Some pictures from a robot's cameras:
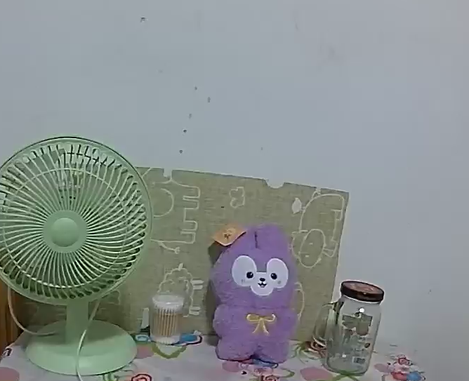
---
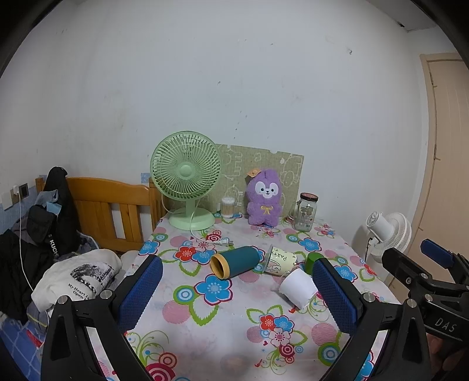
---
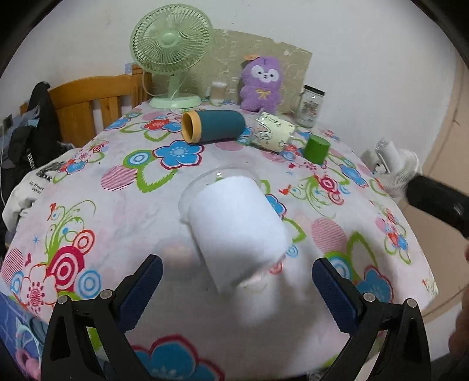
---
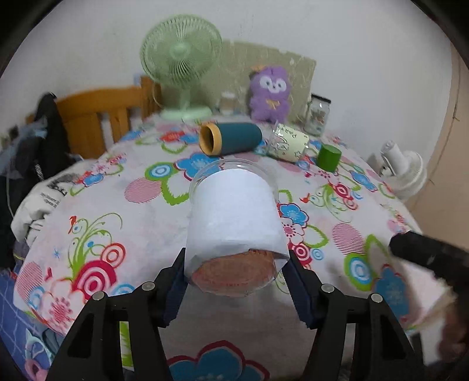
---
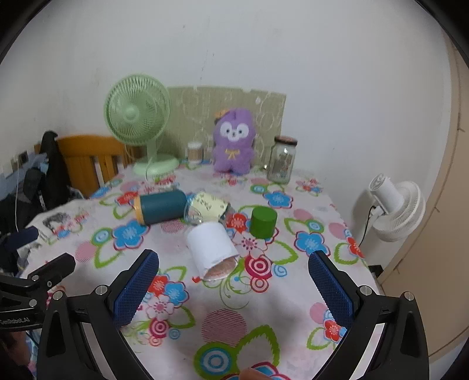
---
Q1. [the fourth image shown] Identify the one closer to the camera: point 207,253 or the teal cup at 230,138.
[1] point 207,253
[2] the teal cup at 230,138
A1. 1

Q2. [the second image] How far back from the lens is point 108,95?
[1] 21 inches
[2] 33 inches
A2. 1

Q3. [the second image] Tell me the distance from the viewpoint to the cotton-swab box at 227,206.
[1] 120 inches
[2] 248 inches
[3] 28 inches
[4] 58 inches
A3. 3

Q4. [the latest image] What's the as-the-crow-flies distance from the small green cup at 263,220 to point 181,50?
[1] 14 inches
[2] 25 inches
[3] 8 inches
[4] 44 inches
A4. 2

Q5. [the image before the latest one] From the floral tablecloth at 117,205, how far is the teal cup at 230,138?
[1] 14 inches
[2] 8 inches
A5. 2

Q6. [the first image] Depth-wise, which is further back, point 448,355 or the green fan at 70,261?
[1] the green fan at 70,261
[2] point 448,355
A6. 2

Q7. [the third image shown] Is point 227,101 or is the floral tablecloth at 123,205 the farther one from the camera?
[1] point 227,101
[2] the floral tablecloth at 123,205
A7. 1

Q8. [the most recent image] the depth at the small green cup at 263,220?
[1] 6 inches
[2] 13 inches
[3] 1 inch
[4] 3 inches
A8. 2

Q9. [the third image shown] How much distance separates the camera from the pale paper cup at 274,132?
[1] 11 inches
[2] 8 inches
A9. 1

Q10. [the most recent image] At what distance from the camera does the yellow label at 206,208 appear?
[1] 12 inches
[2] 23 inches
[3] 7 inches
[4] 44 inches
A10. 1

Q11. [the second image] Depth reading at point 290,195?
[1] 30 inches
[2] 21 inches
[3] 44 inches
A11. 1

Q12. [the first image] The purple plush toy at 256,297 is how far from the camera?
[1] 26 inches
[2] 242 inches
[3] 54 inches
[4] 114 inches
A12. 1

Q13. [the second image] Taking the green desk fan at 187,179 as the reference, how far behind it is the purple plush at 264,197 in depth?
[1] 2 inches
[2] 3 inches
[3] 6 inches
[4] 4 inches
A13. 3

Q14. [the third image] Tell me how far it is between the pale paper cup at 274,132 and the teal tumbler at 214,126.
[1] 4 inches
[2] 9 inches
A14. 1

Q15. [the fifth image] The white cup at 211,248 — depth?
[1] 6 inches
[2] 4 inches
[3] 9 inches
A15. 3

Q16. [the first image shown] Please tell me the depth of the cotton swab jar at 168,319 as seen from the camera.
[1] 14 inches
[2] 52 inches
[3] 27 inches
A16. 3

